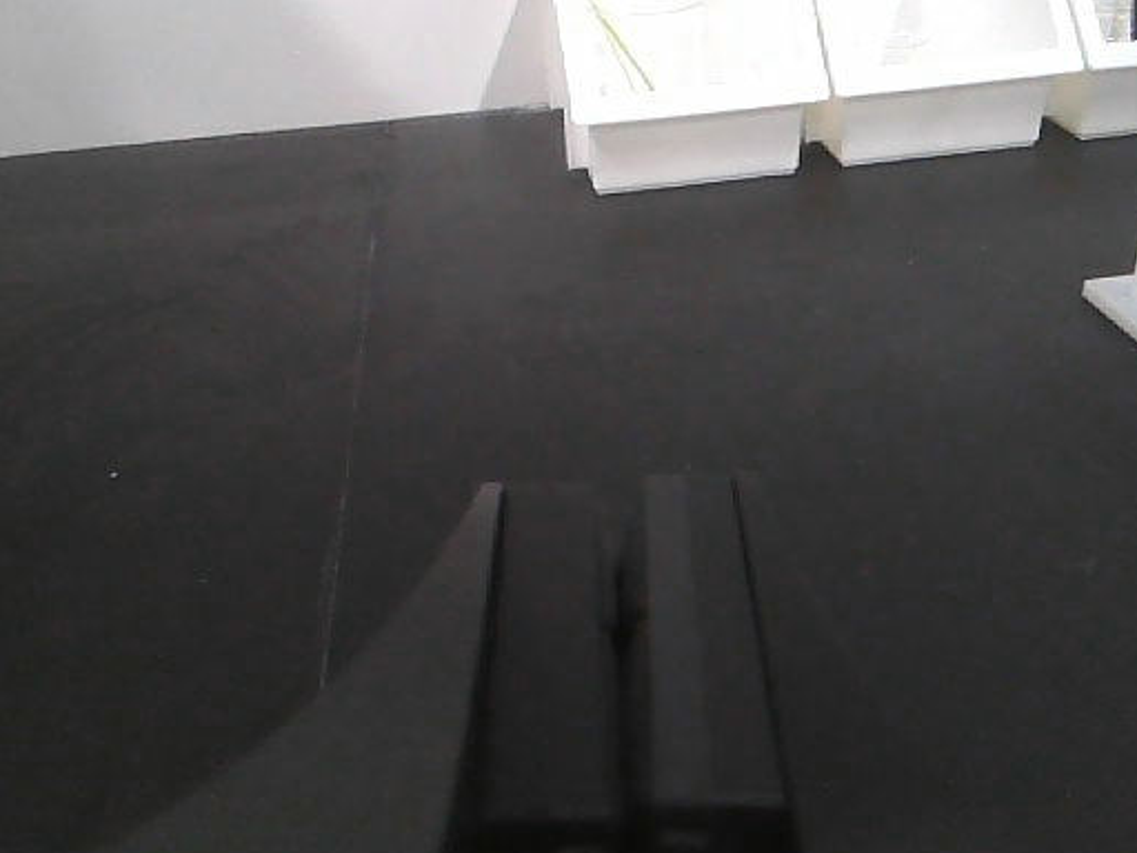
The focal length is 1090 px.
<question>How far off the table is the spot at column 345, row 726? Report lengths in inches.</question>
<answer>7.7</answer>
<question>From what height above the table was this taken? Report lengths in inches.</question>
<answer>10.0</answer>
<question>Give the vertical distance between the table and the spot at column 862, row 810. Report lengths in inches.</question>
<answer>7.6</answer>
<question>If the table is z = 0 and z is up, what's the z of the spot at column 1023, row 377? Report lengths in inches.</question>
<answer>0.0</answer>
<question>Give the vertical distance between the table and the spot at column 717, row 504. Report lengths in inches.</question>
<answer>7.4</answer>
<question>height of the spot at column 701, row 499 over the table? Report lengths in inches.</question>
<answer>7.4</answer>
